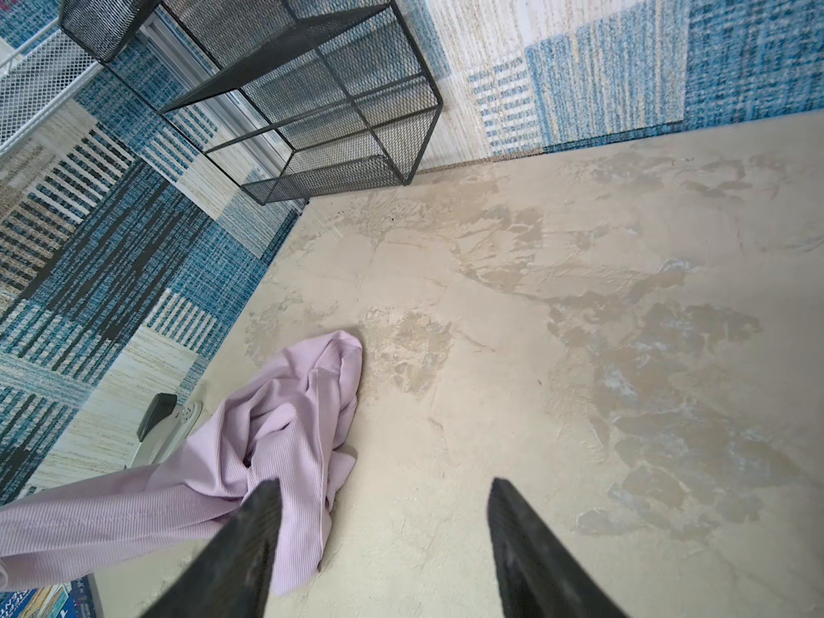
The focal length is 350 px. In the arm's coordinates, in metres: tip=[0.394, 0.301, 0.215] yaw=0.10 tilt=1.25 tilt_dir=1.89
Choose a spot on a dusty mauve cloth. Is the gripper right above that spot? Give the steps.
Dusty mauve cloth: at (79, 526)
Where the gripper would land: (547, 572)
Error right in the picture ≈ -0.297 m
Error up in the picture ≈ 0.031 m
Picture right, in the arm's axes = (cos(yaw), sin(yaw)) = (cos(0.10), sin(0.10)) = (0.995, 0.100)
Picture up, in the arm's axes = (-sin(yaw), cos(yaw)) = (-0.100, 0.995)
Move = error right × picture right + error up × picture up = -0.297 × (0.995, 0.100) + 0.031 × (-0.100, 0.995) = (-0.299, 0.001) m
Target = tip + move = (0.394, 0.301) + (-0.299, 0.001) = (0.095, 0.302) m
Distance to move = √((-0.299)² + 0.001²) = 0.299 m
Lined up (within 0.02 m)? 0.299 ≥ 0.02, so no
